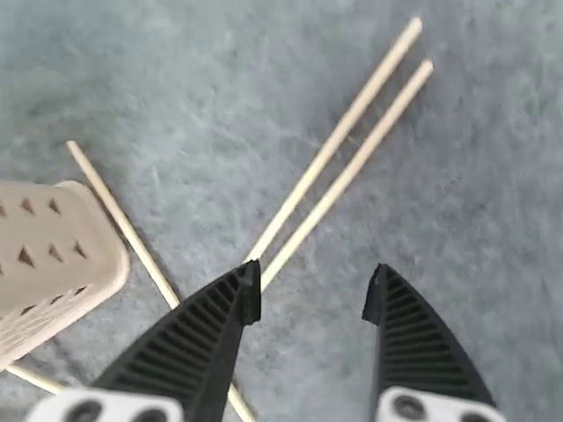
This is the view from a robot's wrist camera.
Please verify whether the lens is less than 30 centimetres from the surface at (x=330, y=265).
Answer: yes
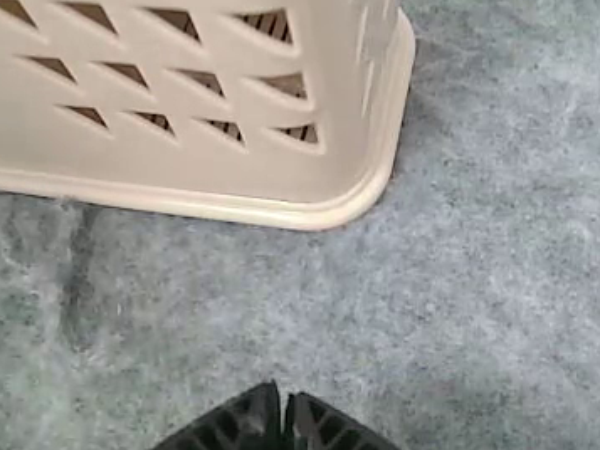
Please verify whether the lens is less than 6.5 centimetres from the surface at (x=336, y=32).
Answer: no
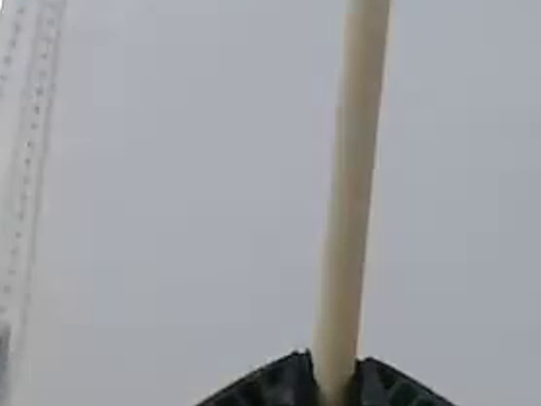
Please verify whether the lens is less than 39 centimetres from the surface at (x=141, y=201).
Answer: no
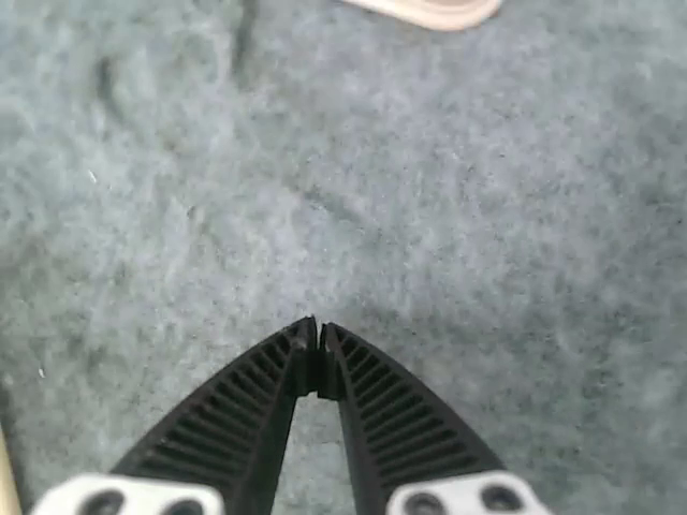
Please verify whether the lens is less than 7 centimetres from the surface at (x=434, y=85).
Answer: no
